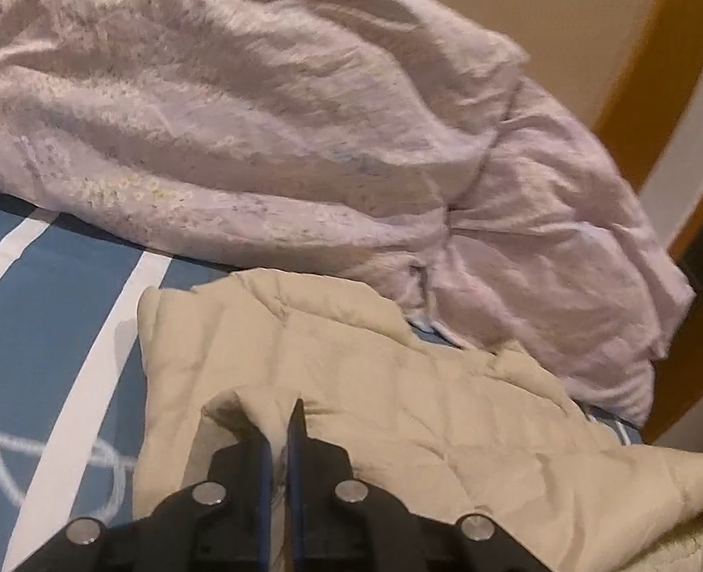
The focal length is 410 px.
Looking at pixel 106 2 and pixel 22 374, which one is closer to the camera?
pixel 22 374

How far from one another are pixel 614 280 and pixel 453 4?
392mm

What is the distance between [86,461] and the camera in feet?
0.596

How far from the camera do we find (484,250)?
46.7 cm

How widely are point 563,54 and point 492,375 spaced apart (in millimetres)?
436

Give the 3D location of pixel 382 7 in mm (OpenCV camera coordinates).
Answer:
(42, -262, 321)

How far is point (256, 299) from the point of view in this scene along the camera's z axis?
0.302 metres

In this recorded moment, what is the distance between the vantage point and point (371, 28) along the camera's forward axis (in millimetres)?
333

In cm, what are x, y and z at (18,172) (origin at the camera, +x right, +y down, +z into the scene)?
(-29.9, -11.4, 27.2)

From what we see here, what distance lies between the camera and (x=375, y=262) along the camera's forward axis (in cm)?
41.3

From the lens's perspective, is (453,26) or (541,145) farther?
(541,145)

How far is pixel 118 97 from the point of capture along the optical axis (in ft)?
0.968

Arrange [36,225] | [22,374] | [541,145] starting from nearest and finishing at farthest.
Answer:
[22,374] < [36,225] < [541,145]

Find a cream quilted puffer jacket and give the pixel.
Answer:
[447,431]

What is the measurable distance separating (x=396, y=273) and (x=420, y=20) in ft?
0.859

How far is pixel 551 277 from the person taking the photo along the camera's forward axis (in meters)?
0.458

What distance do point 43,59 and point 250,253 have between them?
0.284 metres

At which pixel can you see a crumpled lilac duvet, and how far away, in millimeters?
[269, 133], 344 millimeters

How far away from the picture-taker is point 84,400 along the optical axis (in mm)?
210
